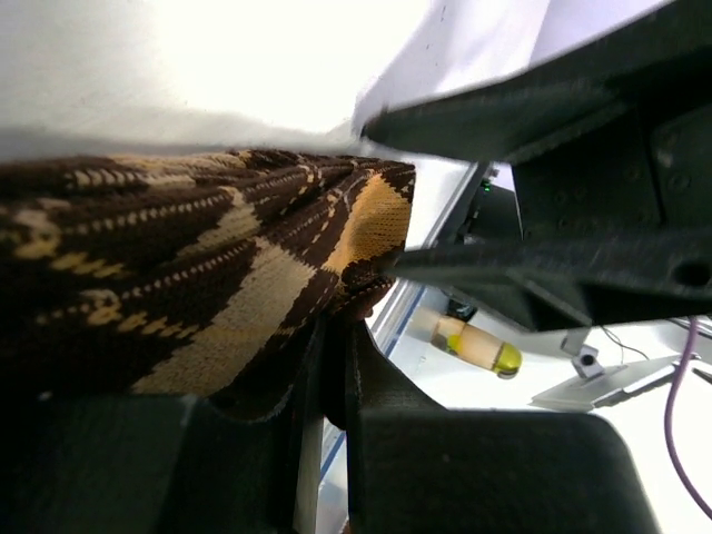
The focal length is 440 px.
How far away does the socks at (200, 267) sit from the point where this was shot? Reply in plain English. Around 2.6 inches.
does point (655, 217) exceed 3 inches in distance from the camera Yes.
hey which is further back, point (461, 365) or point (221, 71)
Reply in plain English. Point (461, 365) sits farther back.
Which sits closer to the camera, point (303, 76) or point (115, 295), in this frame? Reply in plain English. Point (115, 295) is the nearer one.
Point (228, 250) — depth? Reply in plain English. Approximately 2.8 inches.
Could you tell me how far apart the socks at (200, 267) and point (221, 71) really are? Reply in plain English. My estimate is 1.4 inches.
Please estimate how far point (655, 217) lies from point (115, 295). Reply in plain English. Approximately 6.0 inches.
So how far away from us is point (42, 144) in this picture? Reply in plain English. It's about 2.0 inches away.
